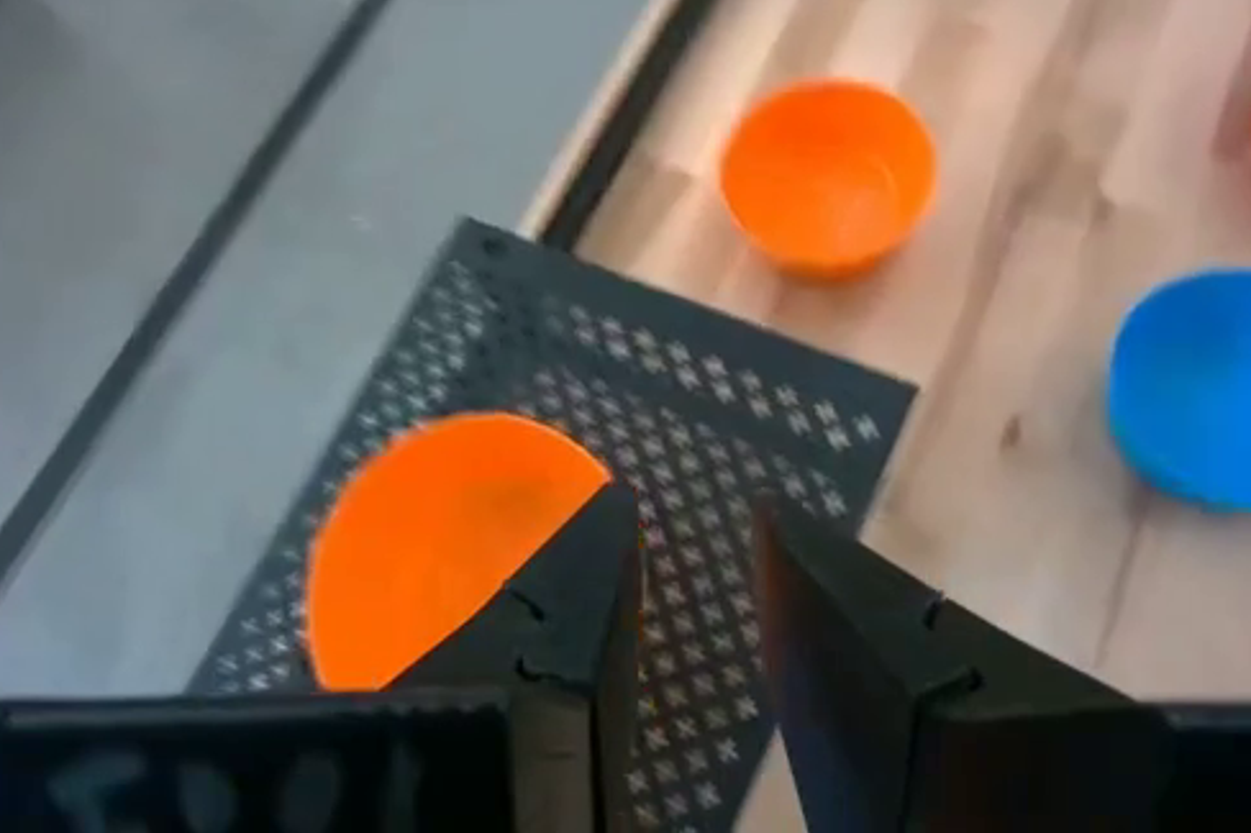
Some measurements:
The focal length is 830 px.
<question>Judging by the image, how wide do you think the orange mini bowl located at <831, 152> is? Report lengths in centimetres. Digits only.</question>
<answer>11.4</answer>
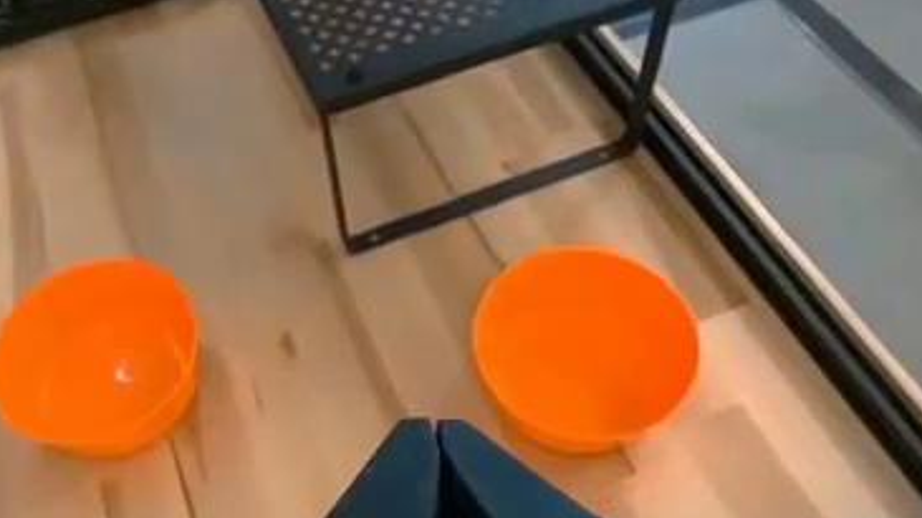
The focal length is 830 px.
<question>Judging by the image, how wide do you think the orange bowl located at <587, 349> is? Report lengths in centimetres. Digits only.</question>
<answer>11.5</answer>
